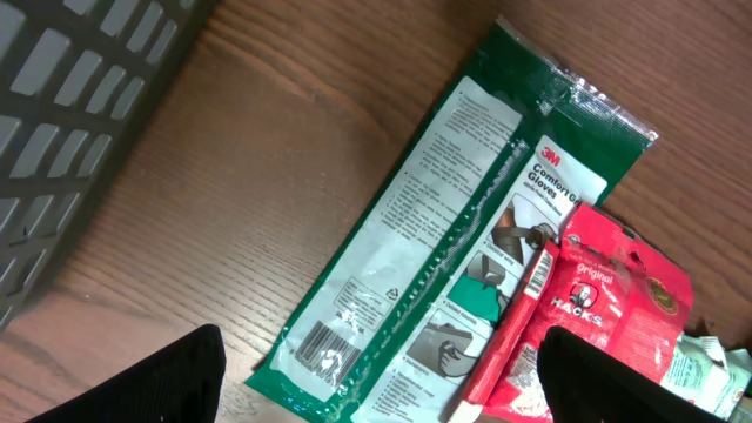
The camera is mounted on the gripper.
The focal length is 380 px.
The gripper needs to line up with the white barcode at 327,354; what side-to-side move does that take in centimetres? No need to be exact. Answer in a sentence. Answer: It comes to 3 cm left.
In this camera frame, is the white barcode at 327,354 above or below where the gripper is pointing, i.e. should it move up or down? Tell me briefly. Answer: Needs to go down.
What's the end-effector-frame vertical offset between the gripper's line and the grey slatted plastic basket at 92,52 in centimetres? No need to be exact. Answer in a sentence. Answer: Jog 6 cm up.
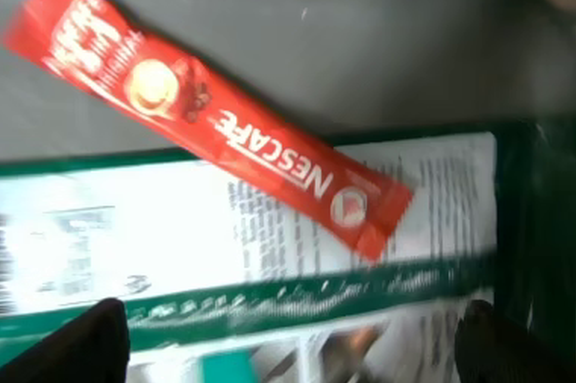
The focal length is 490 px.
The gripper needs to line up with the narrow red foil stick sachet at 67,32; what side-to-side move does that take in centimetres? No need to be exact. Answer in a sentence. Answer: It comes to 8 cm left.
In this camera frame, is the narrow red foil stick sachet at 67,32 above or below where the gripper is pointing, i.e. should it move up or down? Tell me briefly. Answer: Needs to go up.
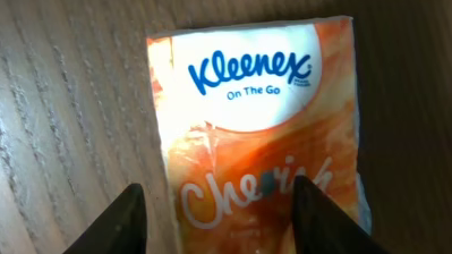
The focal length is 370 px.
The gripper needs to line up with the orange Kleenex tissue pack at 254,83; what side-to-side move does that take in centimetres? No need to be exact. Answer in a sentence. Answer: It comes to 1 cm right.
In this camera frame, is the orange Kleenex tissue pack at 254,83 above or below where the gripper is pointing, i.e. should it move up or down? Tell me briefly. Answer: Needs to go up.
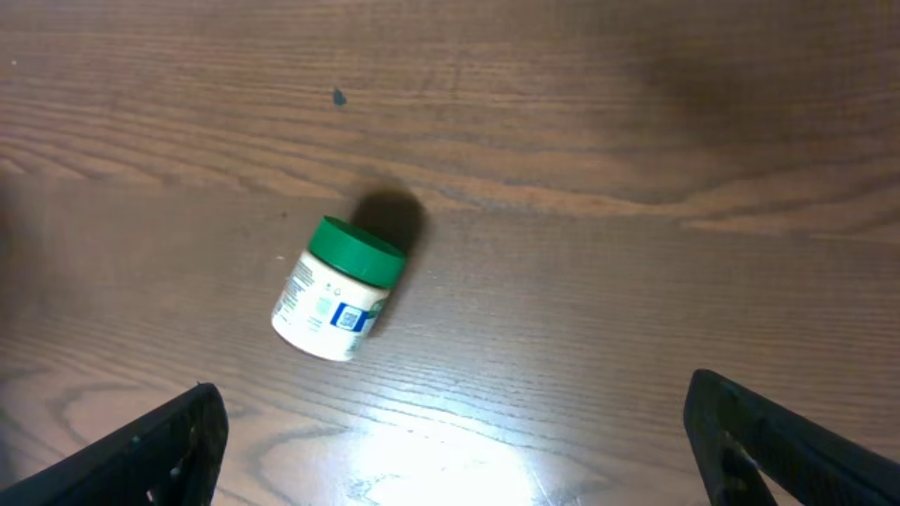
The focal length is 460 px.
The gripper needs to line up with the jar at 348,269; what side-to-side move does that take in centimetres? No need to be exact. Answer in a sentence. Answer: It comes to 6 cm left.
